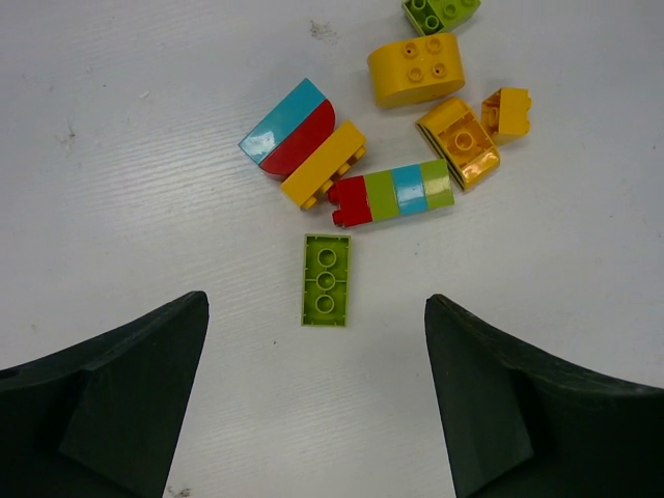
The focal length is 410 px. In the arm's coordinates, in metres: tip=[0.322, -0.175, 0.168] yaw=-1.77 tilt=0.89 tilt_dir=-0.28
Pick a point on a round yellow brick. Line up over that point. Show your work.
Round yellow brick: pixel (415, 68)
Where the gripper would land: (302, 281)
Offset right in the picture ≈ 0.069 m
Offset up in the picture ≈ 0.136 m
Picture right, in the arm's axes = (cos(yaw), sin(yaw)) = (cos(-1.77), sin(-1.77)) = (-0.198, -0.980)
Picture up, in the arm's axes = (-sin(yaw), cos(yaw)) = (0.980, -0.198)
Move = offset right × picture right + offset up × picture up = 0.069 × (-0.198, -0.980) + 0.136 × (0.980, -0.198) = (0.120, -0.095) m
New position = tip + move = (0.322, -0.175) + (0.120, -0.095) = (0.442, -0.270) m
Distance to move = √(0.120² + (-0.095)²) = 0.153 m
Lined up before moving (within 0.02 m)? 0.153 ≥ 0.02, so no
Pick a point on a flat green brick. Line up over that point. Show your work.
Flat green brick: pixel (326, 279)
Where the gripper would land: (302, 281)
Offset right in the picture ≈ 0.016 m
Offset up in the picture ≈ 0.001 m
Picture right, in the arm's axes = (cos(yaw), sin(yaw)) = (cos(-1.77), sin(-1.77)) = (-0.198, -0.980)
Picture up, in the arm's axes = (-sin(yaw), cos(yaw)) = (0.980, -0.198)
Move = offset right × picture right + offset up × picture up = 0.016 × (-0.198, -0.980) + 0.001 × (0.980, -0.198) = (-0.002, -0.016) m
New position = tip + move = (0.322, -0.175) + (-0.002, -0.016) = (0.320, -0.191) m
Distance to move = √((-0.002)² + (-0.016)²) = 0.016 m
Lined up before moving (within 0.02 m)? 0.016 < 0.02, so yes
